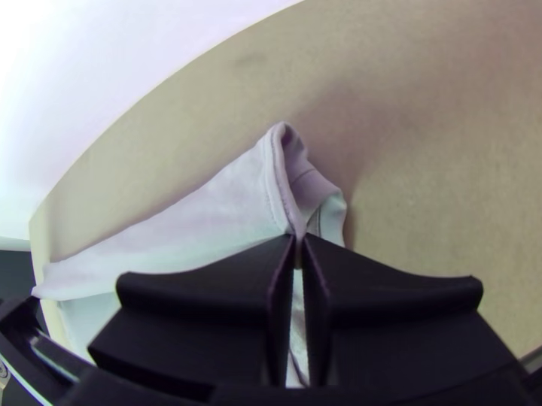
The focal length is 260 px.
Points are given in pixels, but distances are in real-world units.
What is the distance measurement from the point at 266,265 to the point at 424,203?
11.3 cm

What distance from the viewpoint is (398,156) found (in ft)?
0.458

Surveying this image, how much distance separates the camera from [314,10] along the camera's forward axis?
0.547 feet

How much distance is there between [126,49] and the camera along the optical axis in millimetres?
203

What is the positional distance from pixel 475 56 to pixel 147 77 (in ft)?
1.038

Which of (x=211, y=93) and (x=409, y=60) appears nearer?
(x=409, y=60)

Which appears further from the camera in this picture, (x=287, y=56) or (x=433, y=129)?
(x=287, y=56)

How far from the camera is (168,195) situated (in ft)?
0.723

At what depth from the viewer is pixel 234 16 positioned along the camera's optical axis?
0.199 metres

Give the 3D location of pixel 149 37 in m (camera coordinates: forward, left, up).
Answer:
(0.198, 0.127, 0.158)

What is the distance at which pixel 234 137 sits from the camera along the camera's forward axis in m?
0.192

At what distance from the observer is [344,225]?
0.152 m

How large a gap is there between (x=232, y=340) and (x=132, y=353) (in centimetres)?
1.7

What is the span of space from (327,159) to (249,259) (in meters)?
0.106

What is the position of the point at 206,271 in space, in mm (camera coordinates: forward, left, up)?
(59, 15, -16)

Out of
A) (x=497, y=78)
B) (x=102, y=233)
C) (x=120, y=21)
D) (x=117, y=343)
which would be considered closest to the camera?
(x=117, y=343)

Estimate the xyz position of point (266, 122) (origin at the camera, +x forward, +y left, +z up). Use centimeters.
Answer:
(18.0, 0.4, 5.8)

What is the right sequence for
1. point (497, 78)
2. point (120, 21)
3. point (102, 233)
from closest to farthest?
point (497, 78), point (120, 21), point (102, 233)

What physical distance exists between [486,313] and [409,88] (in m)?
0.156

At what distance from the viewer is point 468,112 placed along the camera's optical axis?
11.8 cm

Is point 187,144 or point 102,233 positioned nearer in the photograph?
point 187,144

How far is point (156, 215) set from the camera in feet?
0.687

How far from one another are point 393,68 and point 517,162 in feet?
0.346
